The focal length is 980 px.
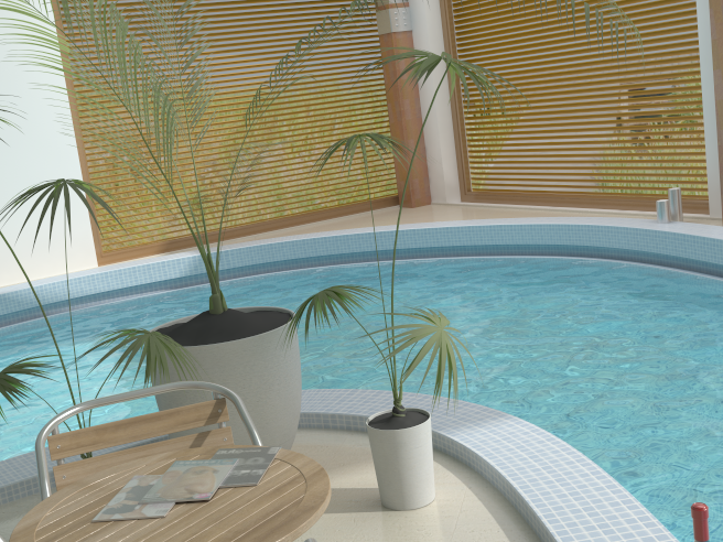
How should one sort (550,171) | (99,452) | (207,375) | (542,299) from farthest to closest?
(550,171) → (542,299) → (99,452) → (207,375)

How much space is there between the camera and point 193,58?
165 inches

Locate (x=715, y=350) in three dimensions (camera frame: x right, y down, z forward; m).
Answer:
(2.14, 0.48, 5.95)

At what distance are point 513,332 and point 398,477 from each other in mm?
3457

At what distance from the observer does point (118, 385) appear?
22.6ft

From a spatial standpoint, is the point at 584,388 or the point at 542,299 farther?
the point at 542,299

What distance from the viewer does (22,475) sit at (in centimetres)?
432

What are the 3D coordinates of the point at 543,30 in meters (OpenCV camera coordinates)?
(2.02, -2.67, 10.88)

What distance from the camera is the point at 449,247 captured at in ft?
33.3

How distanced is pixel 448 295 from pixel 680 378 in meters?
3.05

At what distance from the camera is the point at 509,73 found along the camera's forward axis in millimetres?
11498

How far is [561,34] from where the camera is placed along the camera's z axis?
1068 cm

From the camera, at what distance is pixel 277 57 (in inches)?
477

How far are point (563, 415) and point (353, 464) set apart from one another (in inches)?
58.4

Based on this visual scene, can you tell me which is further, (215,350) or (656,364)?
(656,364)

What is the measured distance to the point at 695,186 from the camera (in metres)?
15.9

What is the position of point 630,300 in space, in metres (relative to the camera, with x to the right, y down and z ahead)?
(2.04, 0.22, 7.43)

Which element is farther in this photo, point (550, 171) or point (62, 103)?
point (550, 171)

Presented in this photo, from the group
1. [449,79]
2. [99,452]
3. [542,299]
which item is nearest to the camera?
[99,452]

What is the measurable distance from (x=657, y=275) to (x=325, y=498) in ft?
21.5

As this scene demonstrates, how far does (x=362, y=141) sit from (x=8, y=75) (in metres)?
7.38

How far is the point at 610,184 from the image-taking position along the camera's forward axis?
16752 millimetres

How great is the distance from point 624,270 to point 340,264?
3.20 metres
